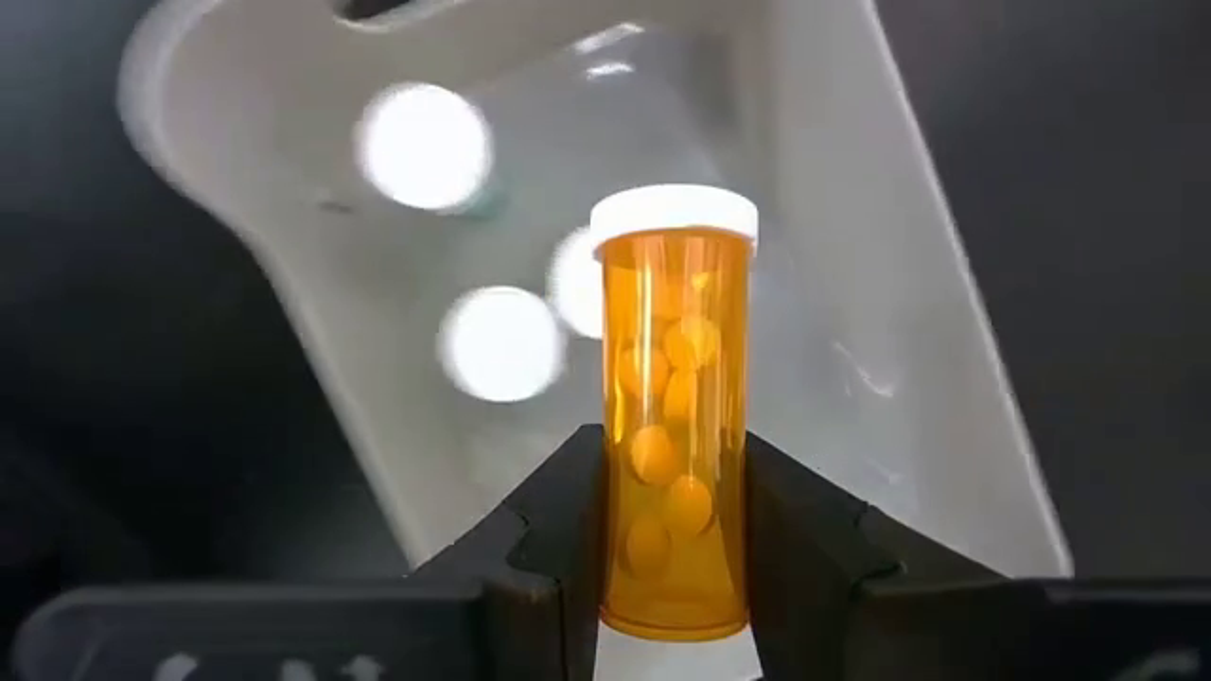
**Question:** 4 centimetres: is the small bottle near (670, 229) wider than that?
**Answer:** no

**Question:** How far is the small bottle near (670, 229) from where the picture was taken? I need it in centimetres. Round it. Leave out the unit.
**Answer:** 9

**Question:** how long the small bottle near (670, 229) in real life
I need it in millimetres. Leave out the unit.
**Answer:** 64

